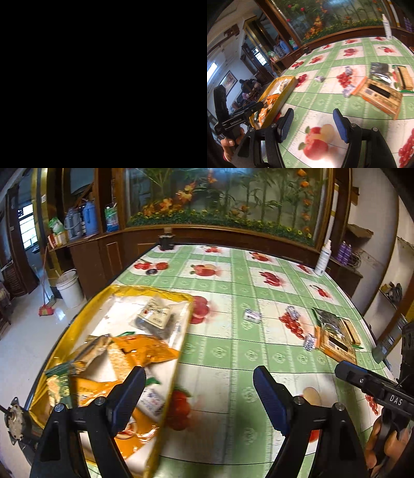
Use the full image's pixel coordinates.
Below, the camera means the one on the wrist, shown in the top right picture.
<question>If I'm looking through this camera, how far away is the dark foil packet seen at (379, 70)? Measure in inches. A rough figure will do. Don't use digits.</question>
<answer>Six inches.</answer>
<question>What is the direct line distance between point (347, 146) and the orange-edged cracker pack seen at (379, 95)? Measure in inches. A rough figure will do. Don't use digits.</question>
<answer>Five inches.</answer>
<question>Along the camera's depth axis, how much farther is point (252, 88) than the orange-edged cracker pack seen at (379, 95)? Measure in inches. A rough figure will do. Don't use digits.</question>
<answer>Ninety-eight inches.</answer>
<question>Tell me the distance from the viewpoint to point (288, 106). Measure in inches. A rough figure will do. Don't use digits.</question>
<answer>Eleven inches.</answer>
